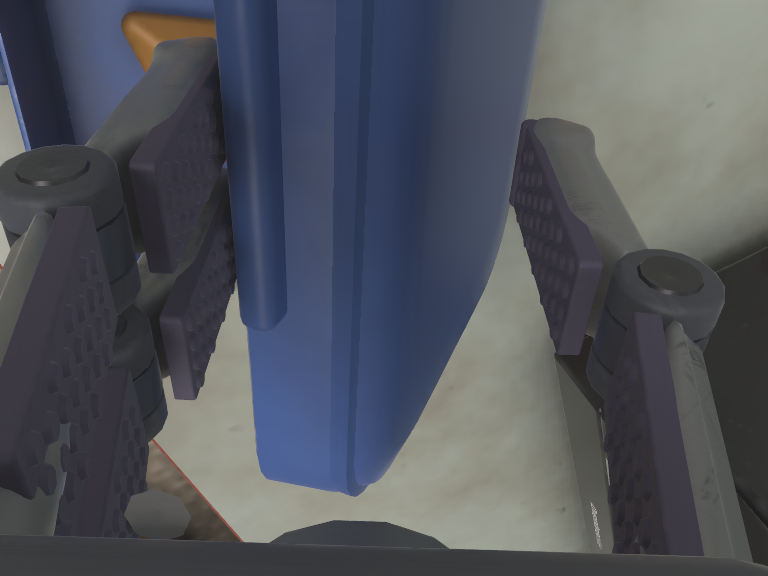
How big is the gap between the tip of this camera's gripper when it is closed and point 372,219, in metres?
0.004

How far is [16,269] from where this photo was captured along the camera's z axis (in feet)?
0.247

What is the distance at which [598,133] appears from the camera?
0.350 metres

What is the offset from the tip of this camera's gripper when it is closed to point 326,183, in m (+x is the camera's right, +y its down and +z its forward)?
(-0.009, -0.002, -0.005)

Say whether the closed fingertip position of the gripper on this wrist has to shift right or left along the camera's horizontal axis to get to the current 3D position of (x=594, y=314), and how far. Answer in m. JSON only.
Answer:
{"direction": "right", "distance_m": 0.034}

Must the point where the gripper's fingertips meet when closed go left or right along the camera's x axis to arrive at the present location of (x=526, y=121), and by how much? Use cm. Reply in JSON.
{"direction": "right", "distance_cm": 2.8}

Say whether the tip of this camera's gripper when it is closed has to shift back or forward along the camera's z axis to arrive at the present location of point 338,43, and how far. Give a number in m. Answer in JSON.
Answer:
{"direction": "back", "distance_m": 0.020}

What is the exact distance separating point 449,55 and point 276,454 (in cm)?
10.0

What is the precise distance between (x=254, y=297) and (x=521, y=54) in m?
0.108

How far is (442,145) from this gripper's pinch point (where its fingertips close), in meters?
0.023

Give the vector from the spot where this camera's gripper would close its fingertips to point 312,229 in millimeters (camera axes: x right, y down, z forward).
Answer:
(-12, 5, 2)

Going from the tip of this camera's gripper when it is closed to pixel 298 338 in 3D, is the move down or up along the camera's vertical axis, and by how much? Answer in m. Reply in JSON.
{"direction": "down", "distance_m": 0.026}

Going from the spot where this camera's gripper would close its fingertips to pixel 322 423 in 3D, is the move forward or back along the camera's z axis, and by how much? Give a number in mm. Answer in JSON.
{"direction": "forward", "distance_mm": 33}

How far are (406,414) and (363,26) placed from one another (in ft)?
0.346

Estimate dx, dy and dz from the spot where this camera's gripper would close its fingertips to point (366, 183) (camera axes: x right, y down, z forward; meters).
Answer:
(-0.002, -0.002, -0.004)

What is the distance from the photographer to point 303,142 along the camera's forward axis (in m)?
0.124

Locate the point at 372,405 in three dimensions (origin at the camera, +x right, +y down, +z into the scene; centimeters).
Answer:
(-0.3, 2.6, 16.2)

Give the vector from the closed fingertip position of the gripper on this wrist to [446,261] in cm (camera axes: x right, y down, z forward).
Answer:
(1.7, 0.9, 4.9)

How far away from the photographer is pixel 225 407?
1.224 ft

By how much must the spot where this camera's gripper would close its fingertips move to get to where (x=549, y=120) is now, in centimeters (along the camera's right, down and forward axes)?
(3.2, -1.5, 0.5)
